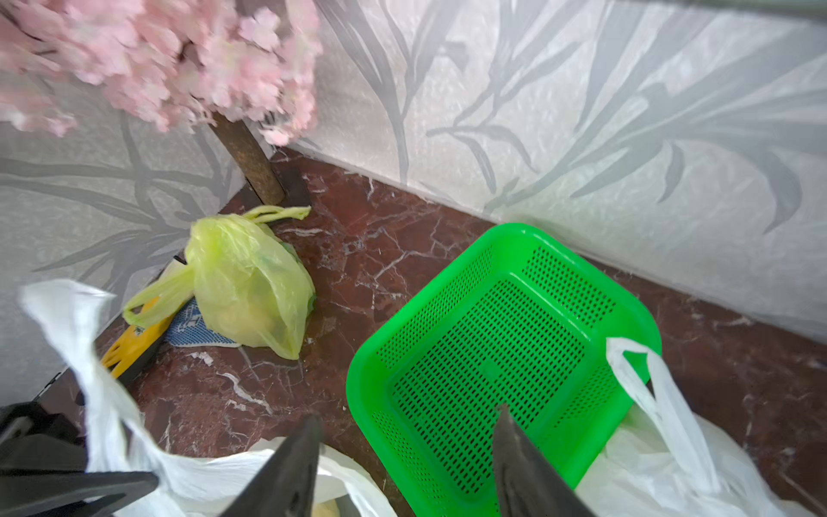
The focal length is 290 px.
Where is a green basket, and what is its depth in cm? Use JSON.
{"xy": [501, 334], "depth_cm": 48.1}
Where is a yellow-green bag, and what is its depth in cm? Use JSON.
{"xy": [245, 275], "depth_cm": 43.0}
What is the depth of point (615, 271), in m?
0.534
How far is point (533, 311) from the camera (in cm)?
49.7
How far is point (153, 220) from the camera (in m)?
0.623
